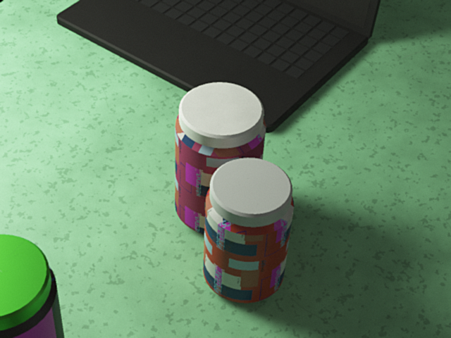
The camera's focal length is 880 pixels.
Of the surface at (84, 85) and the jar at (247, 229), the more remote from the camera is the surface at (84, 85).
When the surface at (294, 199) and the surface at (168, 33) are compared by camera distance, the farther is the surface at (168, 33).
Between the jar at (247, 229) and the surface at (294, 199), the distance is 16.8cm.
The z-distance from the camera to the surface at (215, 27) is 102.1cm.
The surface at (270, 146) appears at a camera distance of 90.0cm.
